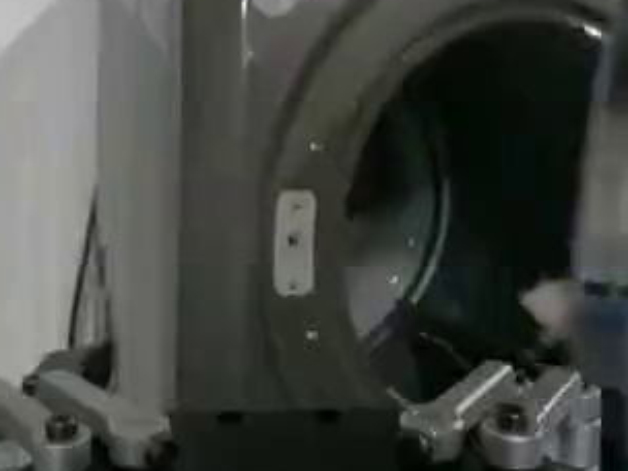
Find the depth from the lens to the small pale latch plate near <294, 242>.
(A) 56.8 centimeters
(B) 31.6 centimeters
A
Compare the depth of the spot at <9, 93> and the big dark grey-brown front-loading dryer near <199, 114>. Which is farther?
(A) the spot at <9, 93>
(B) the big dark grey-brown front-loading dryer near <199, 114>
A
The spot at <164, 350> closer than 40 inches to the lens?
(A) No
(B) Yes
B
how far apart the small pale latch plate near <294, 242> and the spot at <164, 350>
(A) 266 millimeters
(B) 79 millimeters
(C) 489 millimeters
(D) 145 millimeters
D
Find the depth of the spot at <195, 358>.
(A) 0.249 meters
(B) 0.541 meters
B
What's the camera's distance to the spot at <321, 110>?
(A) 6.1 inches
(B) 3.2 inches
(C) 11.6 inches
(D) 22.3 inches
D
